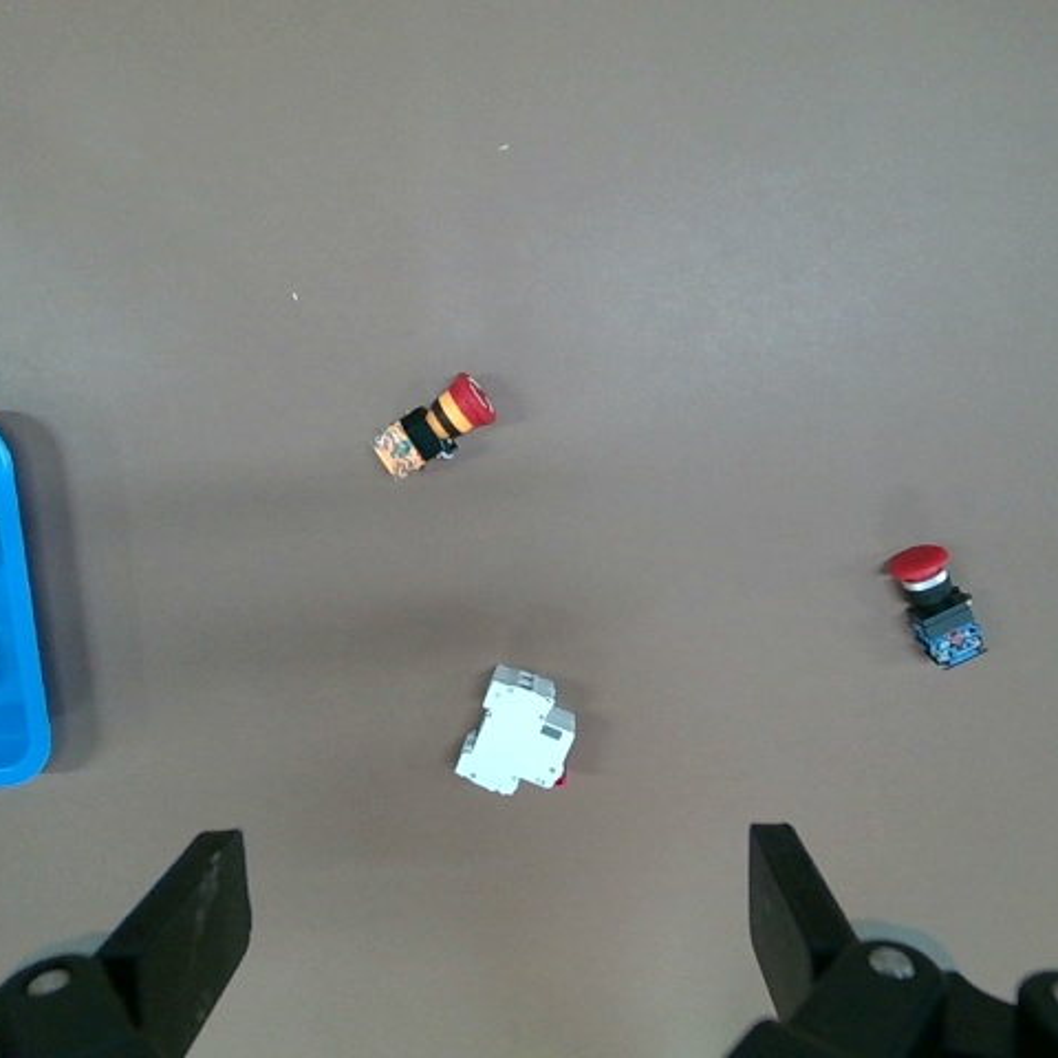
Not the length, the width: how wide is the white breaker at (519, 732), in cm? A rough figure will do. 6 centimeters
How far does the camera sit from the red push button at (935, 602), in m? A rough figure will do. 0.56 meters
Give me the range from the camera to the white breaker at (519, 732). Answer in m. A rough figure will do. 0.58 meters
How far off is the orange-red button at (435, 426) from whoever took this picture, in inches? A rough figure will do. 22 inches
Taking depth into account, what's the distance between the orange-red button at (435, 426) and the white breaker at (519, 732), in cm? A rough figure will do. 21 centimeters
